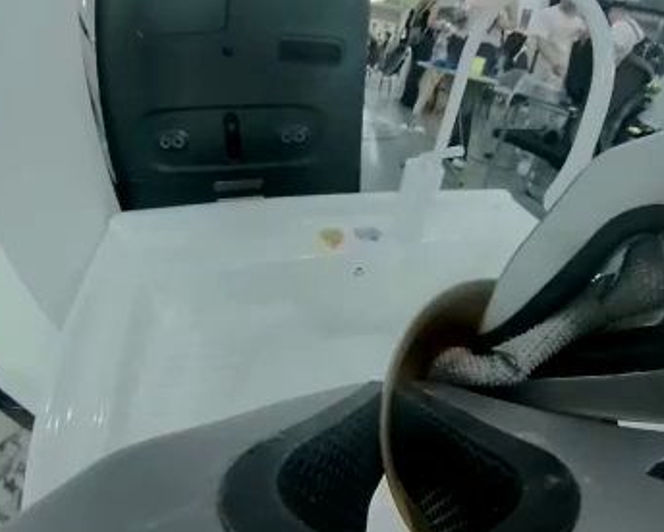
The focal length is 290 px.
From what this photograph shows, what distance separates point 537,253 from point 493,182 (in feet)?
6.89

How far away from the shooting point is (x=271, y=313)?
0.38 m

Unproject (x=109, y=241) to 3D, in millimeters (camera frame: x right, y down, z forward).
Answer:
(-308, -27, 366)

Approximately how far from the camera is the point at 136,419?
0.804 ft

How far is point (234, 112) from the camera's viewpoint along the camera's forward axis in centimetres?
49.9

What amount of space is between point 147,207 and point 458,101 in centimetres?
62.7

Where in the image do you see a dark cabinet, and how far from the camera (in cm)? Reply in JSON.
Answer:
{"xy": [242, 41], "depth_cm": 41.8}

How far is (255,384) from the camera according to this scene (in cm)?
31.4

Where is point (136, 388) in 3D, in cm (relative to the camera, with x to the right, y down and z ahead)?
(-19.6, 12.2, 26.5)

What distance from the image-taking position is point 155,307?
328 mm

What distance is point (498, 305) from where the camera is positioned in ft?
0.32

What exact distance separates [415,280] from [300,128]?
0.37 meters

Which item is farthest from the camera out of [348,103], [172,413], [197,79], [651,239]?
[348,103]

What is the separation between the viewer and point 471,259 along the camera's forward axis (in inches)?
18.18

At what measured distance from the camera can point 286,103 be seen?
1.671ft

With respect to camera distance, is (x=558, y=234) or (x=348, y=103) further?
(x=348, y=103)

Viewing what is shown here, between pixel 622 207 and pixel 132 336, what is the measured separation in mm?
398

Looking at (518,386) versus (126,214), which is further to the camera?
(126,214)
